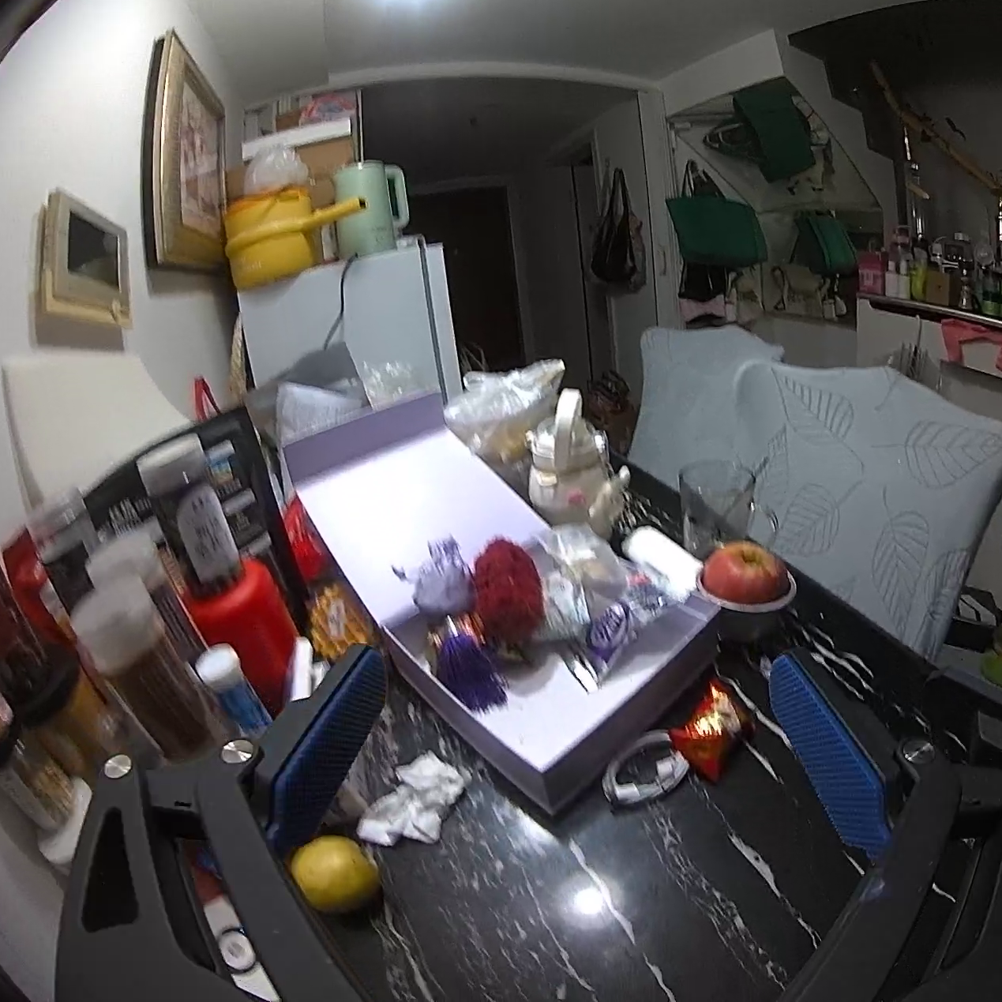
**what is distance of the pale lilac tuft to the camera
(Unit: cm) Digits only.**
43.0

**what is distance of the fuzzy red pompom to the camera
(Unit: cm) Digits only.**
40.7

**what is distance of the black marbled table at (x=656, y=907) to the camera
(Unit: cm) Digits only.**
22.6

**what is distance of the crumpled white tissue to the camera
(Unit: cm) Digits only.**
29.7

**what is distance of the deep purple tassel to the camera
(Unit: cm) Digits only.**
39.6

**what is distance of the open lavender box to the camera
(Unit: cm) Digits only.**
30.2

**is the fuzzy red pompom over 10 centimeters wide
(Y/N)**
N

